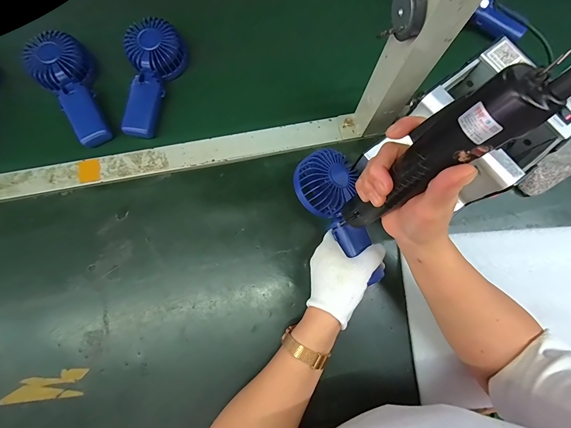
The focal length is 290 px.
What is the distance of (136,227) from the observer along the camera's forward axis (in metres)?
0.408

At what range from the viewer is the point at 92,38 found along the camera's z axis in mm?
480

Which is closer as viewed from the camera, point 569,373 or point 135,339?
point 569,373

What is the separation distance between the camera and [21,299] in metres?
0.383

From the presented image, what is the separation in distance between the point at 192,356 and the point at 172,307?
0.228 ft

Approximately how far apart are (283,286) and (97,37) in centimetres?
50.7

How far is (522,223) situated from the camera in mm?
420

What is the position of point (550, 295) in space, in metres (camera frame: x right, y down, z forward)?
(0.355, 0.109, 0.389)

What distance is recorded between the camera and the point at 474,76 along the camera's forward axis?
327 mm

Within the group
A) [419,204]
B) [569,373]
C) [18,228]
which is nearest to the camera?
[419,204]

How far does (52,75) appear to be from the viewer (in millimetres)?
417

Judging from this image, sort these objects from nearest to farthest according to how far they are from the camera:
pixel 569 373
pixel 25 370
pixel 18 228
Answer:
pixel 569 373 < pixel 25 370 < pixel 18 228

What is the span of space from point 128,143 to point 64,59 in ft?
0.489

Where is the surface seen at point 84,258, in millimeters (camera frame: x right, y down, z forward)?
(-276, 62, 398)

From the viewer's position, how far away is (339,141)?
43.9cm

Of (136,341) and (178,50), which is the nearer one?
(136,341)

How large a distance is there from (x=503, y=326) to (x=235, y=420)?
29.6cm

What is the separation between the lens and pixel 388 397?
37.6cm

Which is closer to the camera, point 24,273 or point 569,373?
point 569,373

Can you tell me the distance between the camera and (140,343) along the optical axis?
380mm

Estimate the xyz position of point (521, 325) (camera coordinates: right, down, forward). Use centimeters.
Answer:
(24.9, 11.9, 30.7)

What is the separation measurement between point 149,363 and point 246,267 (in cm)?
17.4

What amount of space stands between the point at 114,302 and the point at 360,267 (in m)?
0.324
